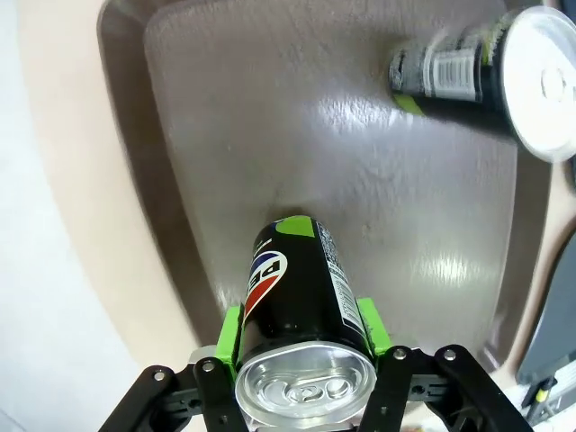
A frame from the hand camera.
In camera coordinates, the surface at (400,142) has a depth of 0.20 m.
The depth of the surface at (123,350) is 0.27 m.
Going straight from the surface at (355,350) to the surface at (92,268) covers 0.23 m.
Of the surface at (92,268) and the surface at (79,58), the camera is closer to the surface at (79,58).
